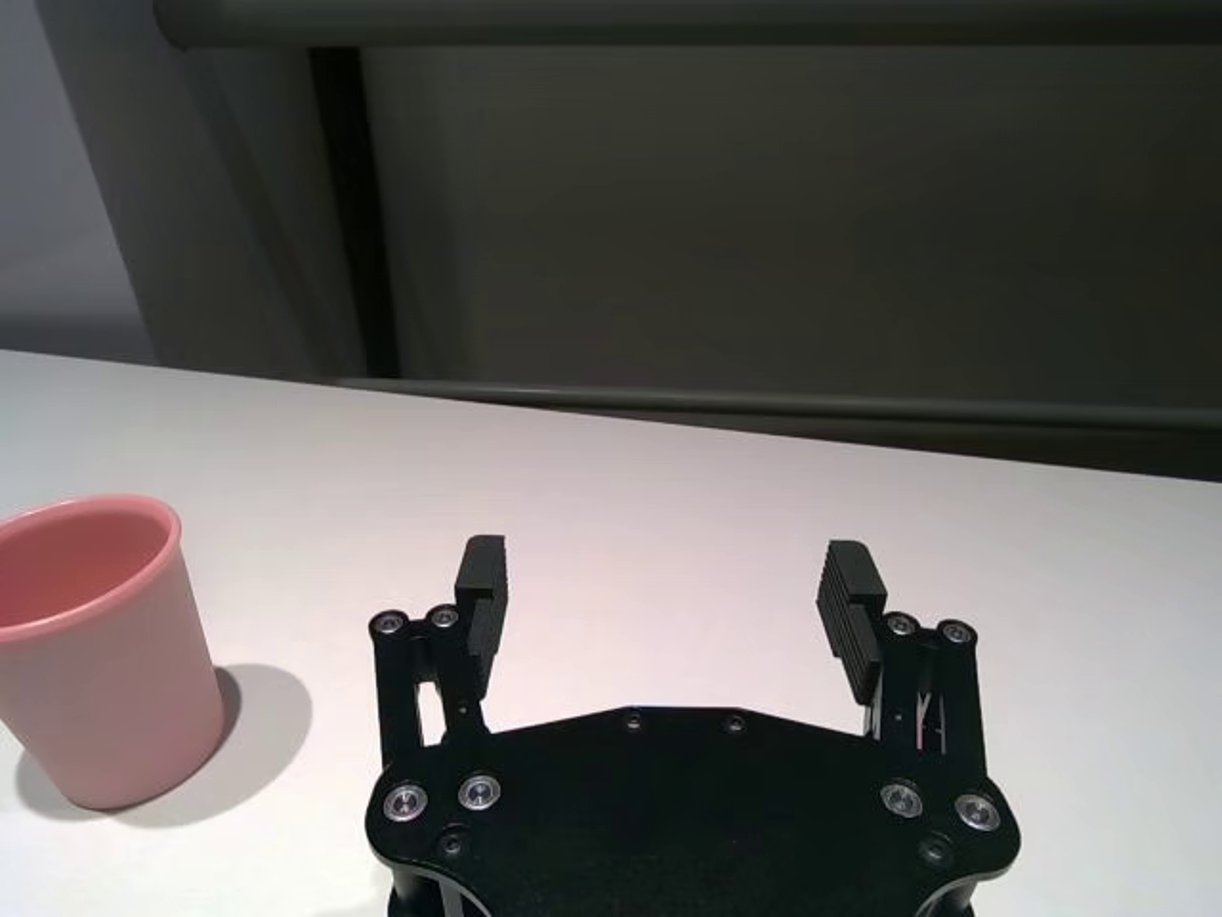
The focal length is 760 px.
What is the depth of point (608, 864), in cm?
9.9
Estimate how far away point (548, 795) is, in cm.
10.7
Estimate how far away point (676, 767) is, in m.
0.111
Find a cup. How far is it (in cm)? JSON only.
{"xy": [92, 644], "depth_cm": 20.4}
